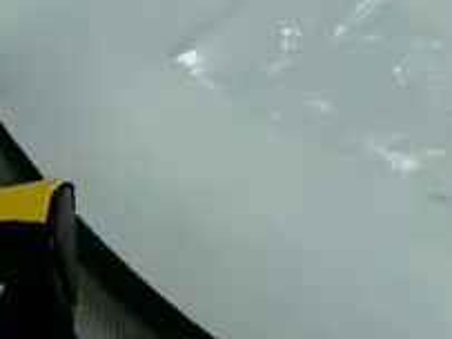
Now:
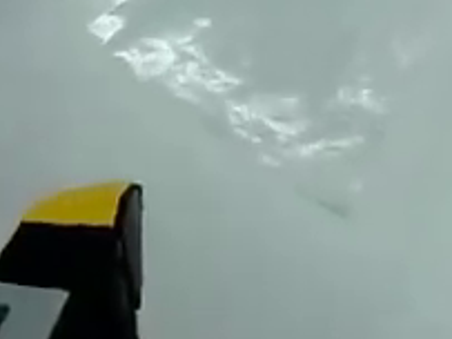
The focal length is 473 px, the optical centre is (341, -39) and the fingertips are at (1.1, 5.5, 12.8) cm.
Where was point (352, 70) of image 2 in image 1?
[433, 102]
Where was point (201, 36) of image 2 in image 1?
[298, 82]
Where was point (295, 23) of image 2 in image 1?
[377, 68]
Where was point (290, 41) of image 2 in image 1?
[376, 82]
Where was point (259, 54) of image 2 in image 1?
[352, 94]
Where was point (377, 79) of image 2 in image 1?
out of view
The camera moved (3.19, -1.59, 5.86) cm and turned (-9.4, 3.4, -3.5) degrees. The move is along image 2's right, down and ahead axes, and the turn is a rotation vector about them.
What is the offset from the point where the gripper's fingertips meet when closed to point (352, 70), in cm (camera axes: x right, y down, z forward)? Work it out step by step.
Same point in image 1: (433, 102)
Lens distortion: too large to triangulate
Depth ≈ 26.8 cm
Right of the camera = (x - centre x) × depth / focal length = (352 - 341) × 26.8 / 473 = 0.6 cm
Down from the camera = (y - centre y) × depth / focal length = (70 - (-39)) × 26.8 / 473 = 6.2 cm
Offset = (right, down, depth) - fingertips = (0.6, 6.2, 26.8) - (1.1, 5.5, 12.8) = (-0.5, 0.7, 14.0) cm
Between the fingers? no
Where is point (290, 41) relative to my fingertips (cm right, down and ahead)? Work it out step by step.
Same point in image 1: (376, 82)
Lens distortion: small
Without the rotation = (376, 82) rotated by (9.4, -3.4, 3.5) degrees = (342, 3)
Disparity in x = 342 - 290 = 52 px
Pixels from centre = 342 - 341 = 1 px
Depth = (focal length × move right - pixels from centre × move ahead) / disparity = (473 × 3.19 - 1 × 5.86) / 52 = (1508.87 - 5.86) / 52 = 1503.01 / 52 = 28.9 cm
Right of the camera = (x - centre x) × depth / focal length = (290 - 341) × 28.9 / 473 = -3.1 cm
Down from the camera = (y - centre y) × depth / focal length = (41 - (-39)) × 28.9 / 473 = 4.9 cm
Offset = (right, down, depth) - fingertips = (-3.1, 4.9, 28.9) - (1.1, 5.5, 12.8) = (-4.2, -0.6, 16.1) cm
Between the fingers? no
